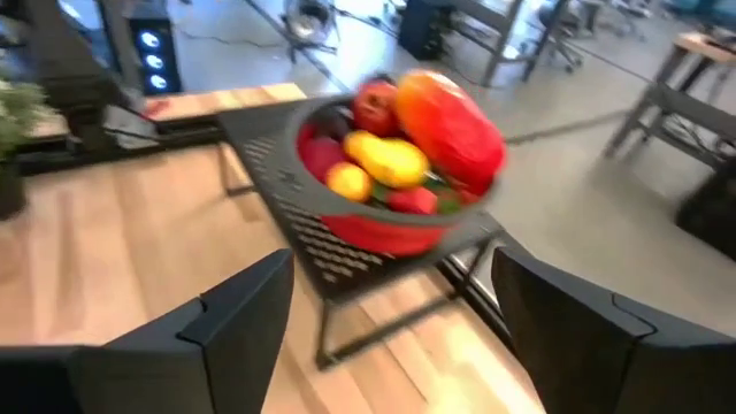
What distance separates the point at (488, 131) from the camera in millimetres?
295

Guess how far the point at (603, 191) is from the lens. I need it in millimetres.
2337

Camera distance of the point at (464, 386) in millimetres?
406

Out of the point at (312, 243) and the point at (706, 234), which one is the farther away?
point at (706, 234)

Compare the depth of the point at (189, 190) and the point at (513, 29). Which is farther?
point at (513, 29)

Estimate how far the point at (488, 131) lies from the point at (464, 386) in the physical scene. I need it in millimetres.
280

